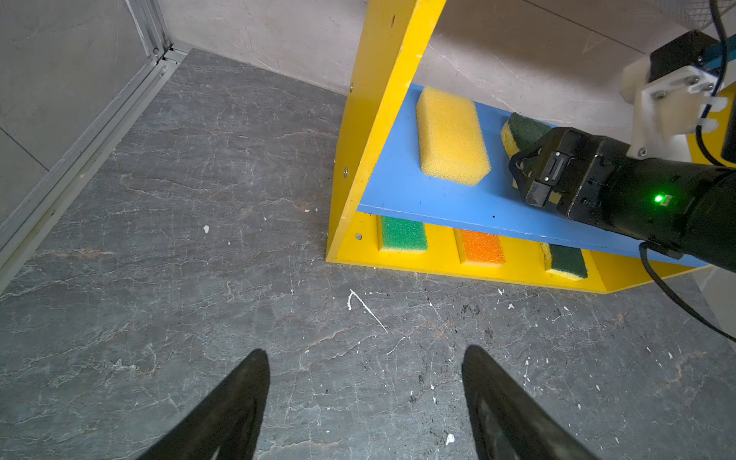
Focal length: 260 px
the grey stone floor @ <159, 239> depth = 0.313 m.
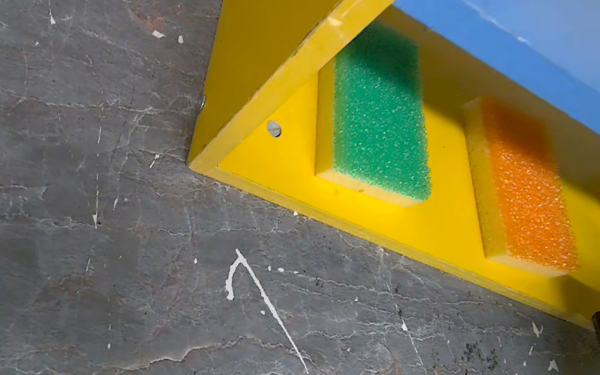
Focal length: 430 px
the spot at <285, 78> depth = 0.160 m.
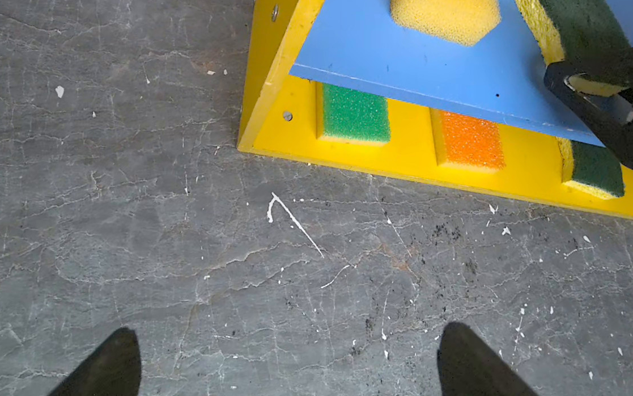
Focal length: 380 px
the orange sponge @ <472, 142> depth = 0.402 m.
